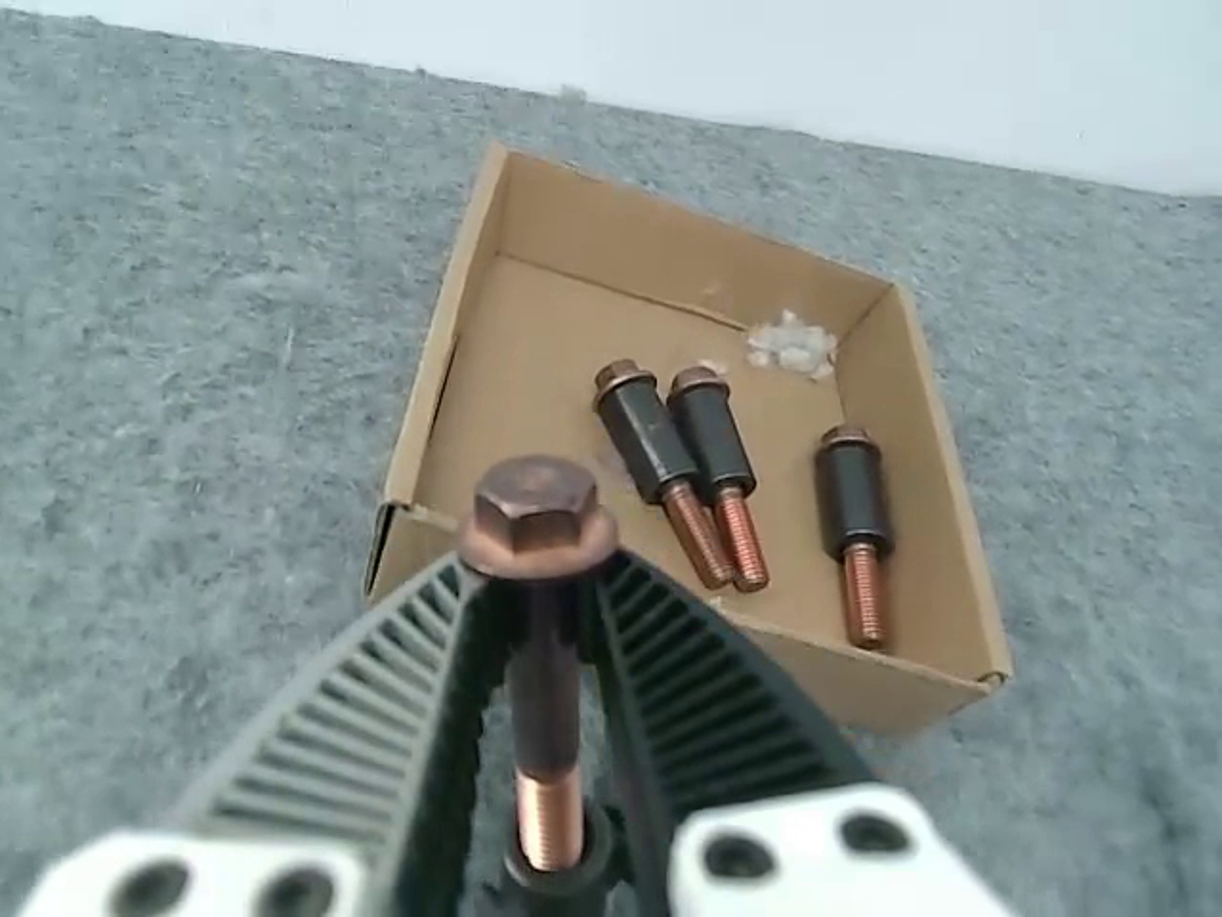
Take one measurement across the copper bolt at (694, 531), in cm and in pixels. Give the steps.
True size ≈ 3.2 cm
Endpoints: (670, 483), (721, 586)
Apparent size = √((721 − 670)² + (586 − 483)²) = 115 px
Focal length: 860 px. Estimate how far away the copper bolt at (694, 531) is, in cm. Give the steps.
Distance = focal length × true size ÷ apparent size = 860 × 3.2 ÷ 115 = 23.9 cm
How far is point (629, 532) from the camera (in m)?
0.245
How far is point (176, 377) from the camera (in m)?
0.233
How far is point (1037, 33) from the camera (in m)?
0.446
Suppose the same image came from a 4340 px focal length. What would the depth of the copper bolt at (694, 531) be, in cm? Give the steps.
Distance = focal length × true size ÷ apparent size = 4340 × 3.2 ÷ 115 = 120.8 cm
